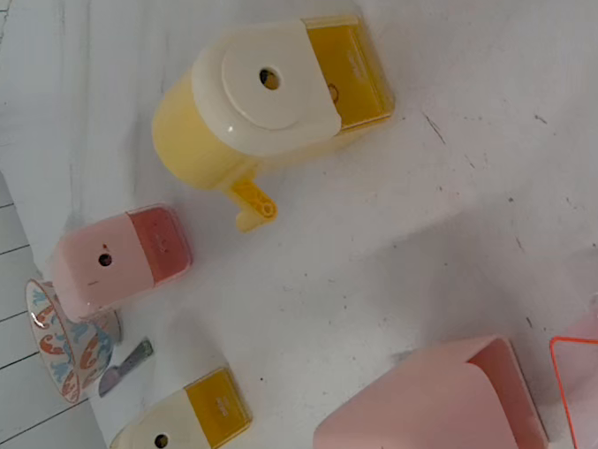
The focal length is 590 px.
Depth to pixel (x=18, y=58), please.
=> 27.2 inches
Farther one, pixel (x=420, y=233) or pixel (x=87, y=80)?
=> pixel (x=87, y=80)
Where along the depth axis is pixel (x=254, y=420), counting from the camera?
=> 18.6 inches
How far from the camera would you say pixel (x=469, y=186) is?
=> 9.6 inches
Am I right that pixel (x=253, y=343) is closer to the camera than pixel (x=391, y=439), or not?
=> no
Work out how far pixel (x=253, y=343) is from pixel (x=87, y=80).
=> 10.5 inches
